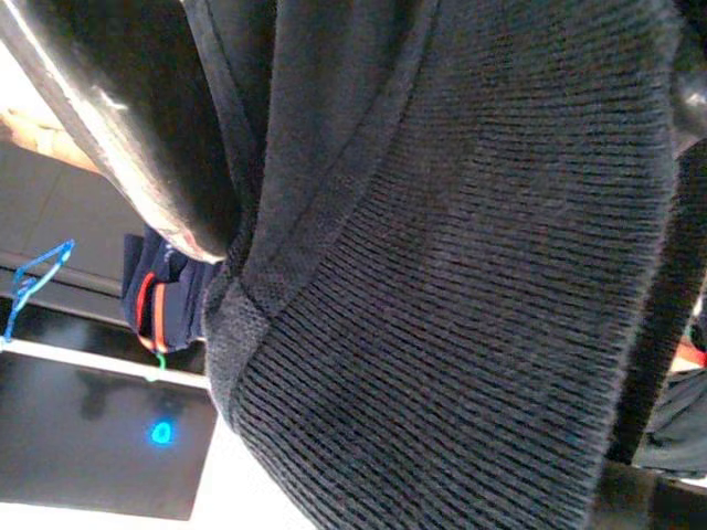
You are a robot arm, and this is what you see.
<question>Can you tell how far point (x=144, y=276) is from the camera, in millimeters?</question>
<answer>roughly 858 mm</answer>
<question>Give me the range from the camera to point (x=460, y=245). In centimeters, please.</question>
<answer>roughly 6.6 cm</answer>
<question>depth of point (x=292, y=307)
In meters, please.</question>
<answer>roughly 0.075 m</answer>
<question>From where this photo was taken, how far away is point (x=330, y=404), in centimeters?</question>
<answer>roughly 6.7 cm</answer>
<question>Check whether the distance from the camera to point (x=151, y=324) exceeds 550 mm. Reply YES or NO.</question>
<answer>YES</answer>
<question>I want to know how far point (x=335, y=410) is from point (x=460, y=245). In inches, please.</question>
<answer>roughly 1.2 in</answer>
